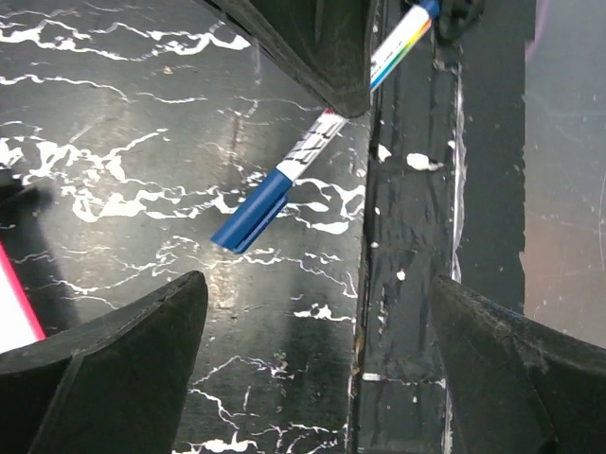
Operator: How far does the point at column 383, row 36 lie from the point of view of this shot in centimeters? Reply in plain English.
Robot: About 33.3 centimeters.
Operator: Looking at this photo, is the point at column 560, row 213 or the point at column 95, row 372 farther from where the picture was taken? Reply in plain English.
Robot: I think the point at column 560, row 213.
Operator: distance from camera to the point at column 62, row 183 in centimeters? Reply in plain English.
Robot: Around 31.3 centimeters.
